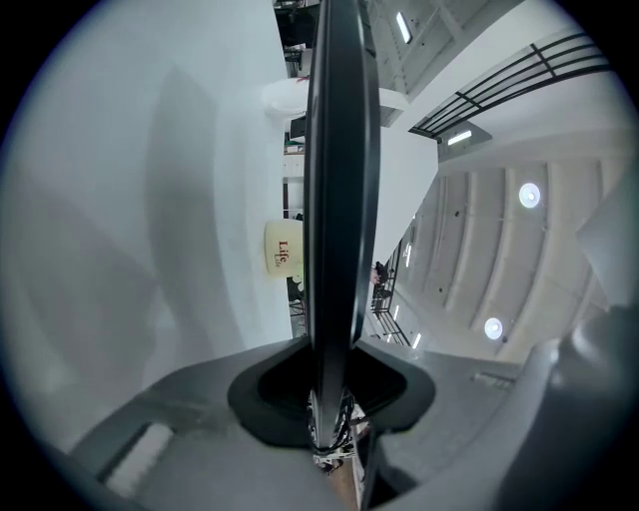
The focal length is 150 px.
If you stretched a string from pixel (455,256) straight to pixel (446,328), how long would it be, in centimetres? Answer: About 260.1 centimetres apart.
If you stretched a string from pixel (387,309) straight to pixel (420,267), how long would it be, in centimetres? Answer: About 259.7 centimetres apart.
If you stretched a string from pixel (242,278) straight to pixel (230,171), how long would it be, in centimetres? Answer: About 12.4 centimetres apart.
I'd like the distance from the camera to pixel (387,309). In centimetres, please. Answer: Pixel (387,309) sits about 516.0 centimetres away.
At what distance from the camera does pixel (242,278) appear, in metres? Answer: About 0.173 metres.
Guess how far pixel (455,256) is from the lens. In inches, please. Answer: Looks like 169.5 inches.
